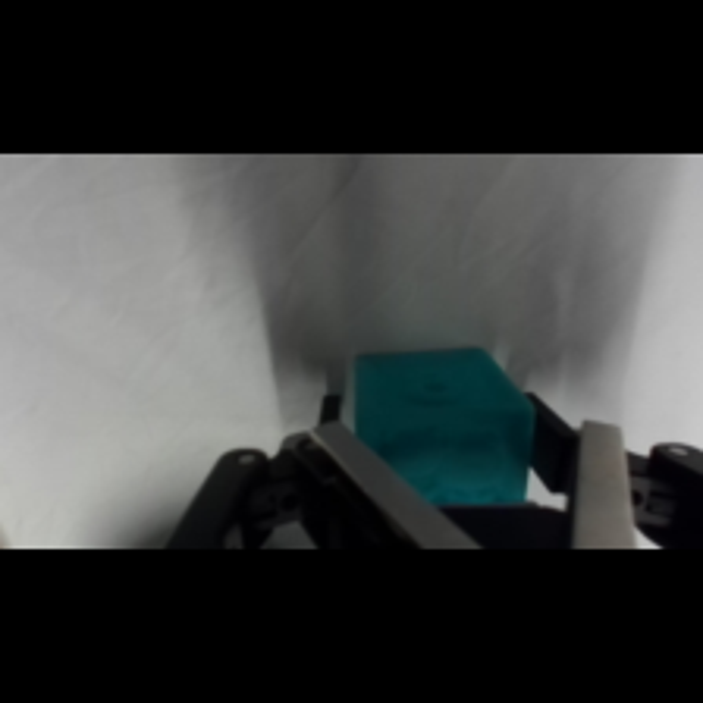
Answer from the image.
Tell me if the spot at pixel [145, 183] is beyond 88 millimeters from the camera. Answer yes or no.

yes

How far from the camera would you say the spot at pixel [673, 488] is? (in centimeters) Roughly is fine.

Approximately 10 centimeters.

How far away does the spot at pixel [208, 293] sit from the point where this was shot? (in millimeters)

Roughly 151 millimeters from the viewpoint.

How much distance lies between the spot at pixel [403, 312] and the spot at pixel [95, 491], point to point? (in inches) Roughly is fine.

approx 7 inches

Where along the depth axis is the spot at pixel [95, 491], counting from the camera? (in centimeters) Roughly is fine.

About 18 centimeters.

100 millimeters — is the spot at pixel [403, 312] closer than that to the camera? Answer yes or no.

no

